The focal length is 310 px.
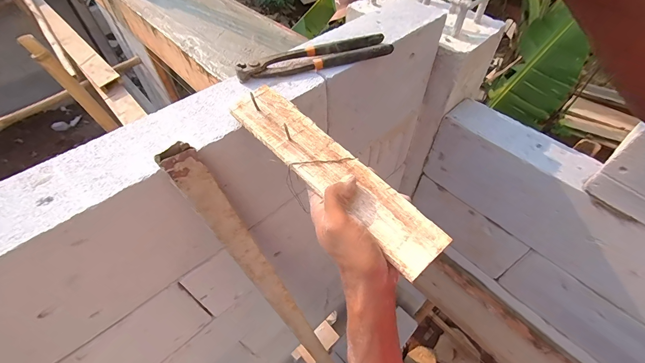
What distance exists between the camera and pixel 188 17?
1926 mm

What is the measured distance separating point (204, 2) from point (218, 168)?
2341 mm

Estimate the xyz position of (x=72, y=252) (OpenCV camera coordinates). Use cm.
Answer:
(-25.8, 7.3, 31.7)

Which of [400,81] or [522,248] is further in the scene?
[522,248]

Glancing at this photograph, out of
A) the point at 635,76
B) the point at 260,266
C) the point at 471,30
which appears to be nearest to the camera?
the point at 635,76

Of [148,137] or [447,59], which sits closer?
[148,137]

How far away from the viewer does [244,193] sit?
0.425 meters

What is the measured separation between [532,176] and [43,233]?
0.741m

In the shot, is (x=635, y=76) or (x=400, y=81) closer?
(x=635, y=76)

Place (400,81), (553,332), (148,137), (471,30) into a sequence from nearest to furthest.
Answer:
(148,137)
(400,81)
(471,30)
(553,332)

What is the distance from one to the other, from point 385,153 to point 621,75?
469 millimetres

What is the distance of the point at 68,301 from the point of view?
0.356 m

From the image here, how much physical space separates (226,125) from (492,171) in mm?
571

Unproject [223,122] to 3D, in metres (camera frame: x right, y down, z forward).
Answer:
(-0.120, -0.071, 0.371)

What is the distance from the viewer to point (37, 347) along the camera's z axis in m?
0.361

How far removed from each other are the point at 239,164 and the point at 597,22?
35.4cm

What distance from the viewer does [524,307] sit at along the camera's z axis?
0.820 metres

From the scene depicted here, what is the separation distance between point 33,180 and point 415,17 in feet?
1.913

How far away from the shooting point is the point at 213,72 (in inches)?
63.75

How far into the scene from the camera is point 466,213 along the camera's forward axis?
78.9 cm

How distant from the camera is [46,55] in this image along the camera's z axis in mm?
1461

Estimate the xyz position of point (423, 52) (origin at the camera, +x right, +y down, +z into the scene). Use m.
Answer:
(0.181, -0.231, 0.553)

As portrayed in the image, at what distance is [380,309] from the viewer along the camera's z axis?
267 millimetres
